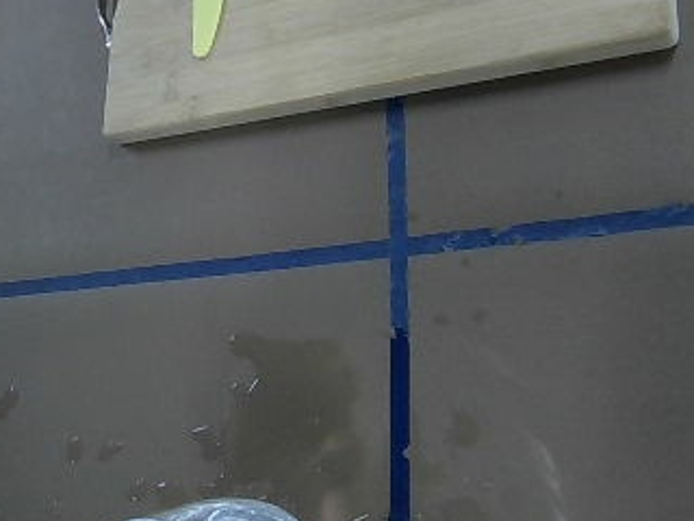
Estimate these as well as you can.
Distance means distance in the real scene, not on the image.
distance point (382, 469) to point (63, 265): 248 mm
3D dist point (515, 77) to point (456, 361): 146 mm
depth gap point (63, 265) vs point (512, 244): 121 mm
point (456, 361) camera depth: 491 mm
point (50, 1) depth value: 675 mm
